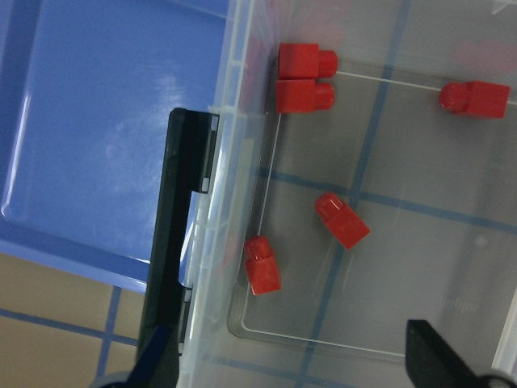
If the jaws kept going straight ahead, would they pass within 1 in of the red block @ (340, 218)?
No.

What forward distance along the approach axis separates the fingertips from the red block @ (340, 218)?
Around 21.1 cm.

